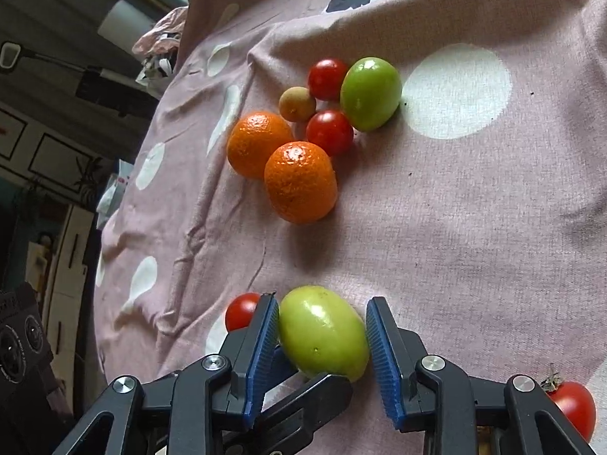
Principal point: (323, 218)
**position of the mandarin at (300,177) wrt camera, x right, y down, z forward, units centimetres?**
(-1.1, -2.3, 14.8)

